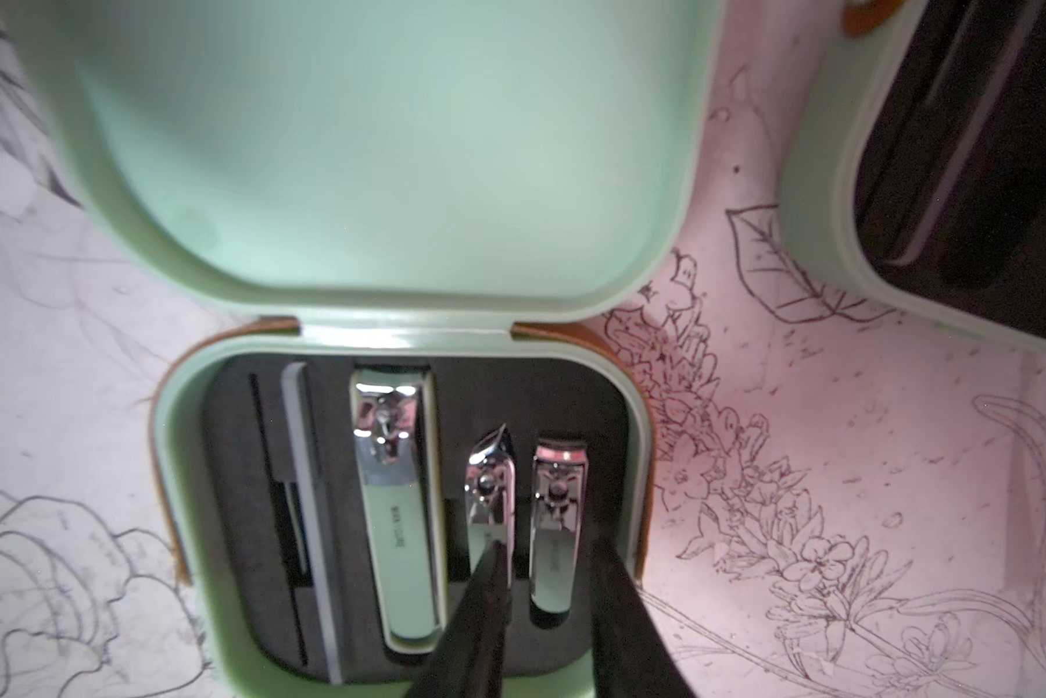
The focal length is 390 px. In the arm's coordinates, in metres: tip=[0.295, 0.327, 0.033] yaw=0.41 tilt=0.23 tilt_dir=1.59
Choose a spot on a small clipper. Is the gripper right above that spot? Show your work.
Small clipper: at (555, 531)
Going straight down, the gripper lands at: (548, 539)
Gap right in the image ≈ 0.002 m
Gap up in the image ≈ 0.002 m
Image right, in the arm's axes = (cos(yaw), sin(yaw)) = (cos(0.41), sin(0.41)) = (0.917, 0.399)
Image up, in the arm's axes = (-sin(yaw), cos(yaw)) = (-0.399, 0.917)
Move = gap right · image right + gap up · image up = 0.002 · (0.917, 0.399) + 0.002 · (-0.399, 0.917) = (0.001, 0.003) m
Target = tip + move = (0.295, 0.327) + (0.001, 0.003) = (0.296, 0.330) m
Length of the move = √(0.001² + 0.003²) = 0.003 m
Lined up (within 0.02 m)? 0.003 < 0.02, so yes
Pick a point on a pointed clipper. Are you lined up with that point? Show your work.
Pointed clipper: at (489, 477)
Going straight down, the gripper lands at: (548, 539)
Gap right in the image ≈ -0.015 m
Gap up in the image ≈ 0.018 m
Image right, in the arm's axes = (cos(yaw), sin(yaw)) = (cos(0.41), sin(0.41)) = (0.917, 0.399)
Image up, in the arm's axes = (-sin(yaw), cos(yaw)) = (-0.399, 0.917)
Move = gap right · image right + gap up · image up = -0.015 · (0.917, 0.399) + 0.018 · (-0.399, 0.917) = (-0.021, 0.011) m
Target = tip + move = (0.295, 0.327) + (-0.021, 0.011) = (0.274, 0.338) m
Length of the move = √((-0.021)² + 0.011²) = 0.024 m
Lined up (within 0.02 m)? 0.024 ≥ 0.02, so no
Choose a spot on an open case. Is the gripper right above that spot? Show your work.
Open case: at (386, 152)
Going straight down, the gripper lands at: (548, 539)
Gap right in the image ≈ -0.033 m
Gap up in the image ≈ 0.087 m
Image right, in the arm's axes = (cos(yaw), sin(yaw)) = (cos(0.41), sin(0.41)) = (0.917, 0.399)
Image up, in the arm's axes = (-sin(yaw), cos(yaw)) = (-0.399, 0.917)
Move = gap right · image right + gap up · image up = -0.033 · (0.917, 0.399) + 0.087 · (-0.399, 0.917) = (-0.065, 0.067) m
Target = tip + move = (0.295, 0.327) + (-0.065, 0.067) = (0.230, 0.394) m
Length of the move = √((-0.065)² + 0.067²) = 0.093 m
Lined up (within 0.02 m)? 0.093 ≥ 0.02, so no
